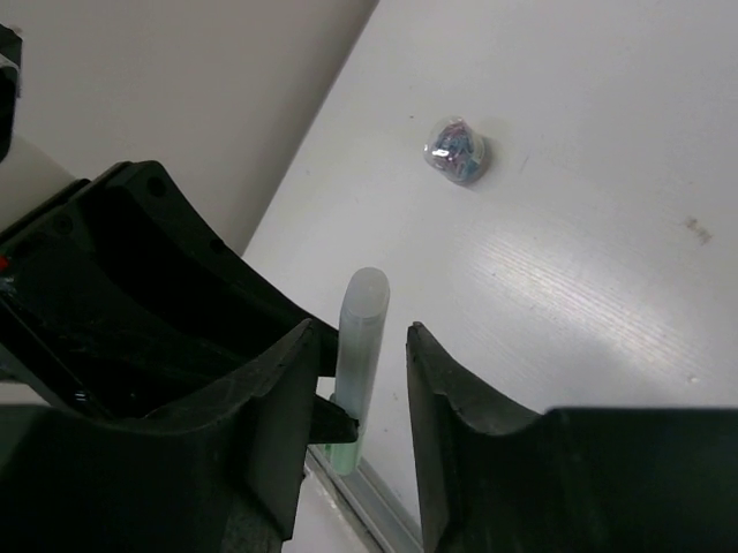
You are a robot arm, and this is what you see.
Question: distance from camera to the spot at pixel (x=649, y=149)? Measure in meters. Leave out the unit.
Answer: 0.409

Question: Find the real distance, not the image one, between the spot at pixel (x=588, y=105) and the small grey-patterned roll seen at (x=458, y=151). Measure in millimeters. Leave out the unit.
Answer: 136

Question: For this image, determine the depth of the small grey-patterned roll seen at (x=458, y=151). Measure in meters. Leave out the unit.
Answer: 0.492

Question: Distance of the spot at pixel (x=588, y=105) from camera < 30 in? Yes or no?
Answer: Yes.

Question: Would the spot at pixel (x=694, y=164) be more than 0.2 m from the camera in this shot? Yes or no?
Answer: Yes.

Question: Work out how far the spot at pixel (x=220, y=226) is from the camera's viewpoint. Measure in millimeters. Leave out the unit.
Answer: 765

